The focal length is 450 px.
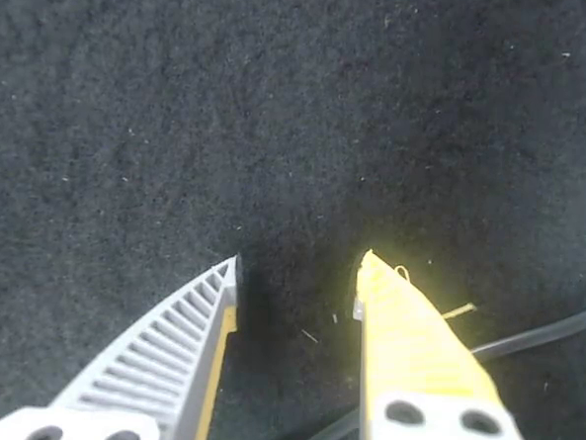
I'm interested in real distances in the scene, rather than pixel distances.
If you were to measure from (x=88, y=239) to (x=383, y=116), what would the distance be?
0.295ft

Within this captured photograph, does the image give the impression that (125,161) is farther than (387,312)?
Yes

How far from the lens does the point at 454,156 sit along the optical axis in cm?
13.3

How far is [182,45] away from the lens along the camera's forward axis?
0.124 metres

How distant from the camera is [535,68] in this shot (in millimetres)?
135

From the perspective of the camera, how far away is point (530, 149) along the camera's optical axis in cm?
13.6

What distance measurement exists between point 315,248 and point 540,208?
69 millimetres

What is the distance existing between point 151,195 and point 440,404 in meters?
0.088

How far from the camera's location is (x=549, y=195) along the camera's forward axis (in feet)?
0.447

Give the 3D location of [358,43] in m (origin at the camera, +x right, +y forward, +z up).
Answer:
(0.019, 0.130, 0.051)

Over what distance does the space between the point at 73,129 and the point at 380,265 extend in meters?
0.089

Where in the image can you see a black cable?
(537, 331)

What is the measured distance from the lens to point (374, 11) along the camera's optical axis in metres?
0.130

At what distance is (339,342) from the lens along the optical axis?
130 millimetres

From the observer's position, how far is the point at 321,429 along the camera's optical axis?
0.130 meters

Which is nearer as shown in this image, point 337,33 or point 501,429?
point 501,429

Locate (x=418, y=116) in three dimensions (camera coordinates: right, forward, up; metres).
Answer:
(0.037, 0.132, 0.030)
